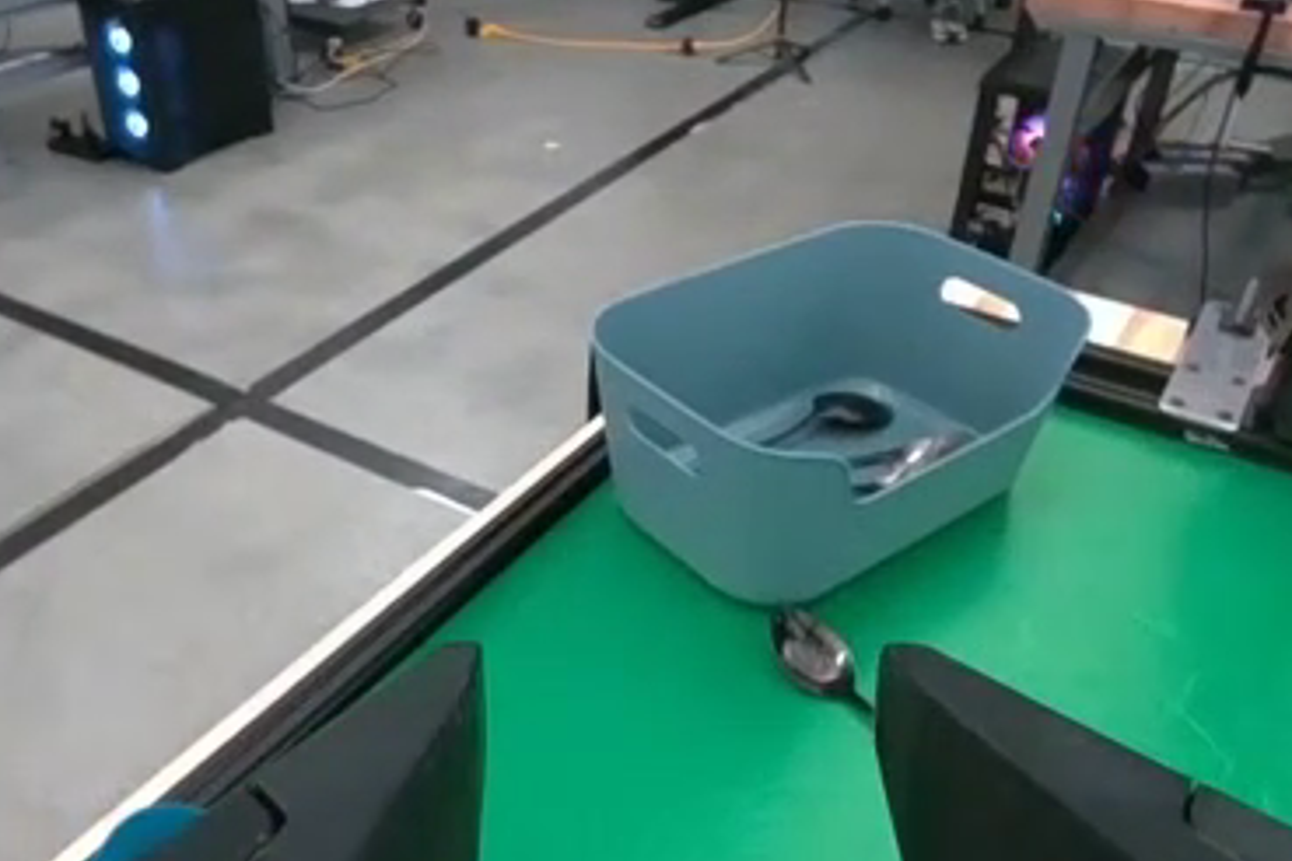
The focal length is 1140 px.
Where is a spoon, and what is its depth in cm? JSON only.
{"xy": [842, 414], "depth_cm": 75.2}
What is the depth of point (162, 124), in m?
3.118
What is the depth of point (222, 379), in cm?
232.5
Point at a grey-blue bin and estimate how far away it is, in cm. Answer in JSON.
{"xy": [821, 313], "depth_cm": 75.5}
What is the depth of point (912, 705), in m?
0.097
